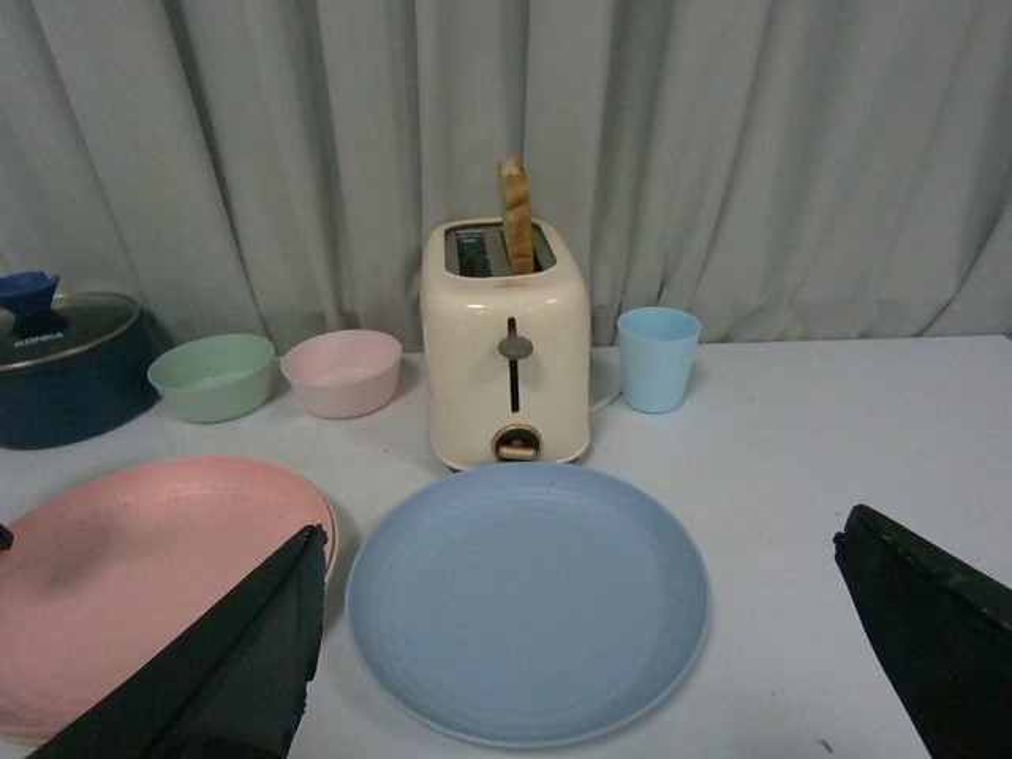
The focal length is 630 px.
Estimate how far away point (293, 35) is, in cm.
52.6
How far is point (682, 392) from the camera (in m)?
0.608
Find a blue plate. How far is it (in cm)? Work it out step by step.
Position in the image: (528, 607)
Opposite edges: (347, 605), (707, 605)
Size in pixels = 707 - 347 = 360 px
Real size ≈ 22.0 cm
Depth = focal length × real size / size in pixels = 630 × 22.0 / 360 = 38.5 cm
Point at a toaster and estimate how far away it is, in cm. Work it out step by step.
Position in the image: (503, 332)
Opposite edges: (425, 347), (590, 335)
Size in pixels = √((590 - 425)² + (347 - 335)²) = 165 px
Real size ≈ 12.7 cm
Depth = focal length × real size / size in pixels = 630 × 12.7 / 165 = 48.5 cm
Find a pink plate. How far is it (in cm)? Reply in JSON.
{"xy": [114, 565], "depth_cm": 44.4}
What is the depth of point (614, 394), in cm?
63.0
